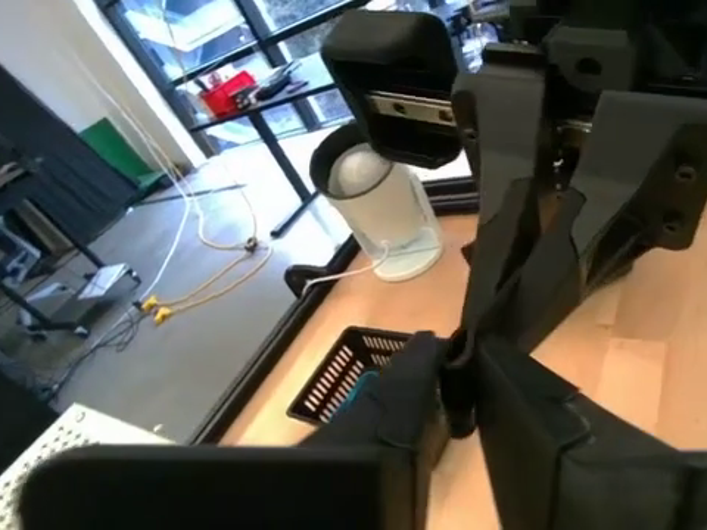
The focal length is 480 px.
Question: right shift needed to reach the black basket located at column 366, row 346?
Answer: no

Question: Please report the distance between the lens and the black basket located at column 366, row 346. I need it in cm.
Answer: 50.6 cm or so.

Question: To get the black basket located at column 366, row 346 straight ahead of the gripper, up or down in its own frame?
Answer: The gripper should go down.

